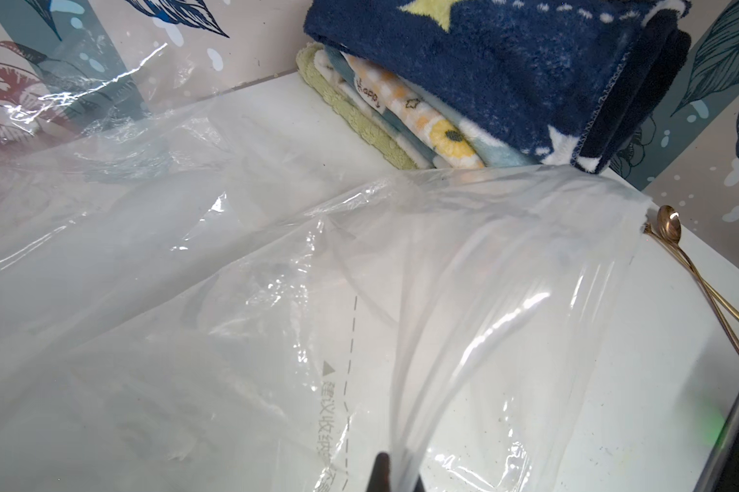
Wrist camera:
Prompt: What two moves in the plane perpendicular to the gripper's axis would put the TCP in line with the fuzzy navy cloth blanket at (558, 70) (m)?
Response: Move the gripper 0.144 m right and 0.111 m up.

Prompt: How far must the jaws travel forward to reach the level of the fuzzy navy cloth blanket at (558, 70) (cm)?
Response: Something like 26.2 cm.

